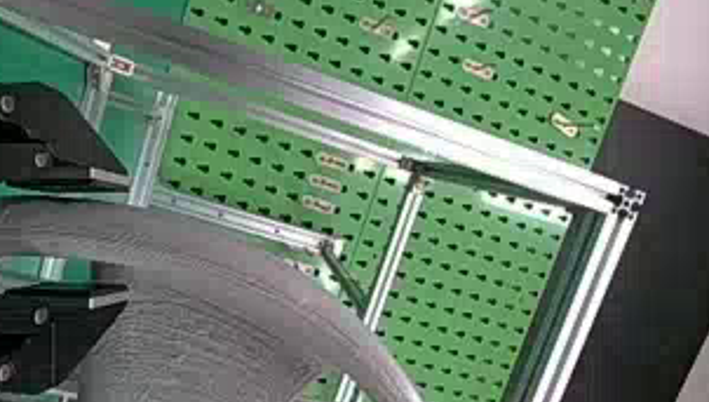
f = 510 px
[INFO] depth to the surface at (x=597, y=400): 144.7cm
[INFO] depth reading for the surface at (x=339, y=203): 114.9cm
[INFO] depth to the surface at (x=156, y=111): 99.4cm
